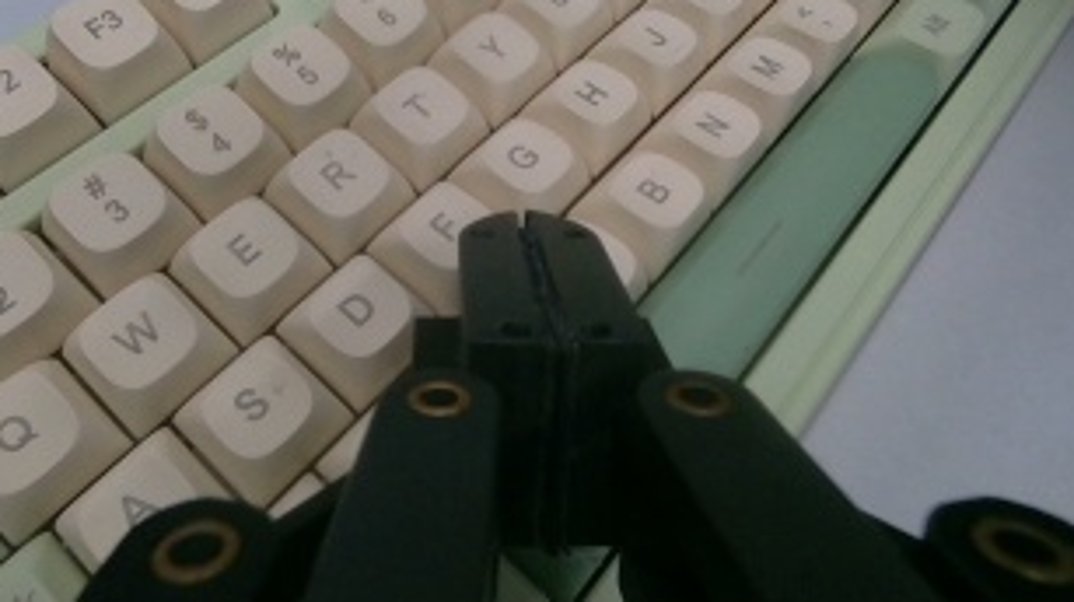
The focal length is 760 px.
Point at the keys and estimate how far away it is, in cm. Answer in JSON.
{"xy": [225, 145], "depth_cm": 11.8}
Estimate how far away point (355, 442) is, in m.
0.102
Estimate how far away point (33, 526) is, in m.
0.095
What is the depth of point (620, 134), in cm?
13.1
